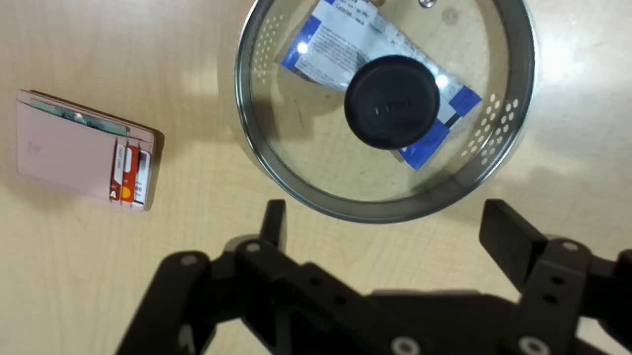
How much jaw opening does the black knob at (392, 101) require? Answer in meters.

0.053 m

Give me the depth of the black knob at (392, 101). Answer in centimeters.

20.3 cm

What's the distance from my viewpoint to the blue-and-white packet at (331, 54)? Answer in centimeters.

25.5 cm

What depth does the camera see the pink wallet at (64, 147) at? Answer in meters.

0.296 m

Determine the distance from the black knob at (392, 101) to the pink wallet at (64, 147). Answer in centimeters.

26.6 cm

